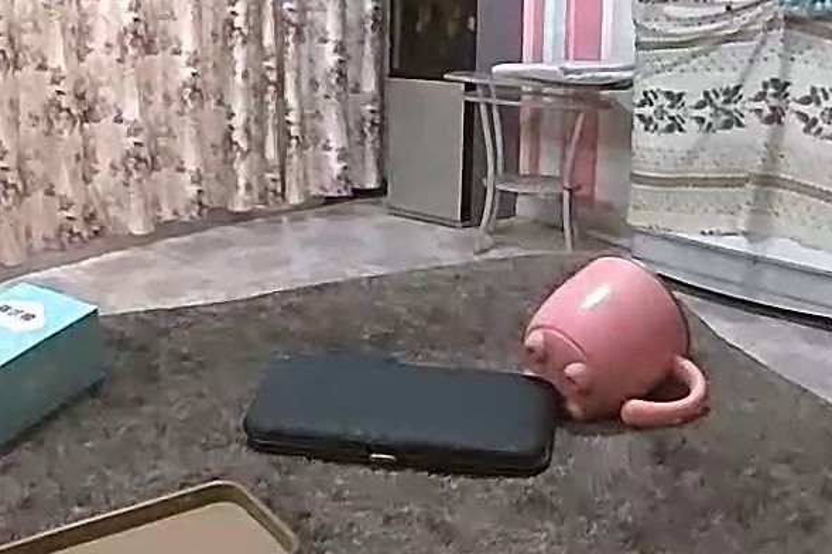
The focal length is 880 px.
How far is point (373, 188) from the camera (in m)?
3.311
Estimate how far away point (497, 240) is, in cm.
278.9
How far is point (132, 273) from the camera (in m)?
2.413
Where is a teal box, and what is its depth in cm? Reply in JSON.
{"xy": [23, 354], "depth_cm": 42.1}
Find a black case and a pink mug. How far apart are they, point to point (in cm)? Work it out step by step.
Black case: at (345, 404), depth ≈ 45.1 cm
Pink mug: at (603, 341), depth ≈ 45.2 cm
Offset across the image ≈ 13.8 cm
Depth offset = 45.2 − 45.1 = 0.1 cm
Straight-line distance = √(offset across the image² + depth offset²) = √(13.8² + 0.1²) = 13.8 cm
